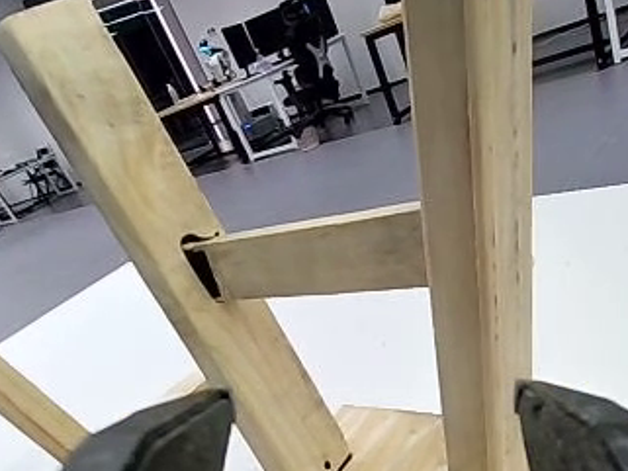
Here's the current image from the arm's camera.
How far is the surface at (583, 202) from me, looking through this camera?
44.7 cm
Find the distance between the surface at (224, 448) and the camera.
9.6 cm
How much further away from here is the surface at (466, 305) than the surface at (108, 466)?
9.6 cm
